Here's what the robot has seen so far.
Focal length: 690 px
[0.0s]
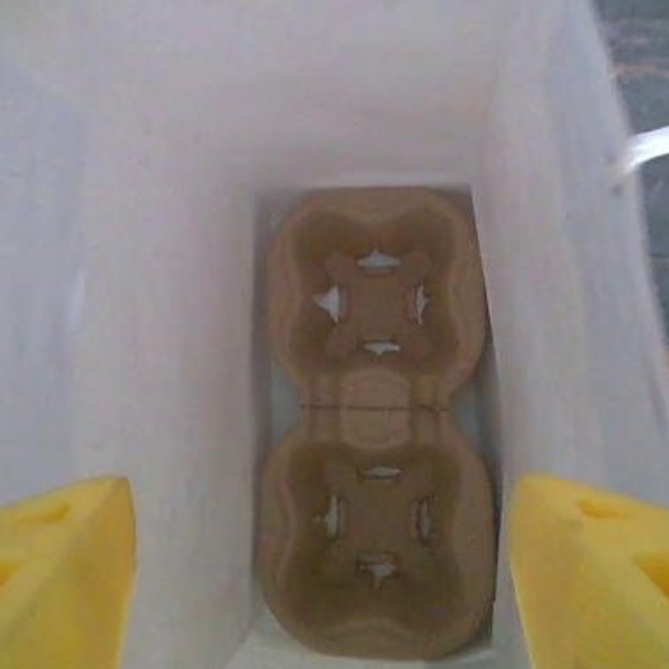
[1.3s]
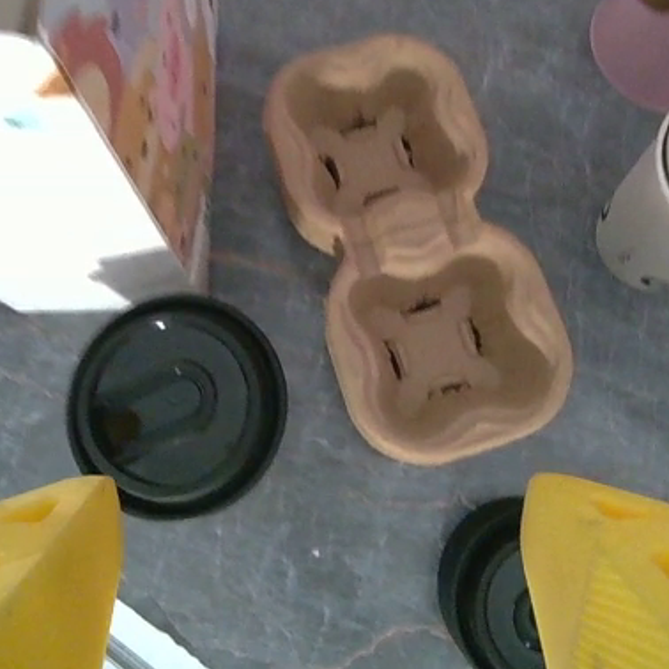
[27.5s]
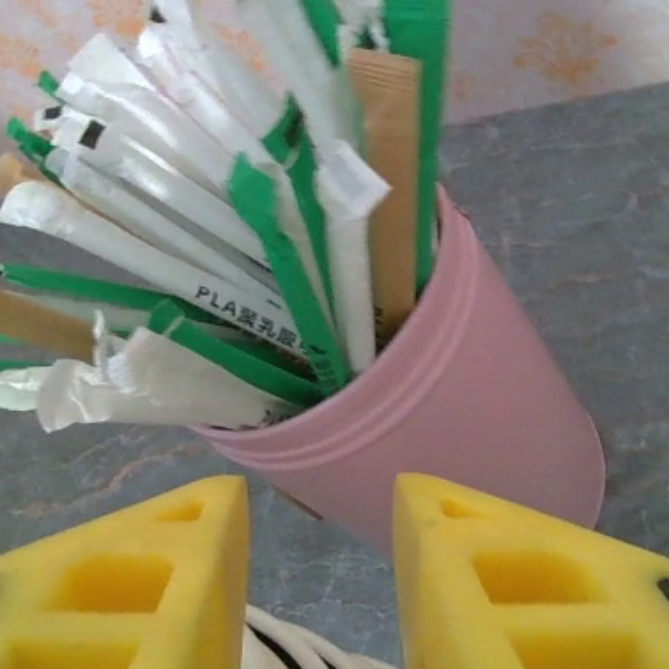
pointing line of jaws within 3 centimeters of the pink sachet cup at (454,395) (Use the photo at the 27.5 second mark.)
No

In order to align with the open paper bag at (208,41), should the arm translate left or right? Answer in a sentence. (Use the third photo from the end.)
The answer is left.

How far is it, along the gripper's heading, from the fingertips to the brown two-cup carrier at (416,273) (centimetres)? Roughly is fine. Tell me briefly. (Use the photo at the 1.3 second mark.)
Approx. 23 centimeters.

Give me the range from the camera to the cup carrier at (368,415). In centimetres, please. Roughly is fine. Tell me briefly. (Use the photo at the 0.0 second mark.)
32 centimeters.

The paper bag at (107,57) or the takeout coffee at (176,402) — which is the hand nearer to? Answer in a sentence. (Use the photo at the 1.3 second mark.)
The paper bag is closer.

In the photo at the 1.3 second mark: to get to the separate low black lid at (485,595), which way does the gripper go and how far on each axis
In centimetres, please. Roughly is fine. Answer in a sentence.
The move is 8 centimeters right, 21 centimeters down and 14 centimeters forward.

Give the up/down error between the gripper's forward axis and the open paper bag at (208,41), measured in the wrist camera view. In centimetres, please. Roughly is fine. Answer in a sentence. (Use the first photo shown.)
The open paper bag at (208,41) is 4 centimeters up.

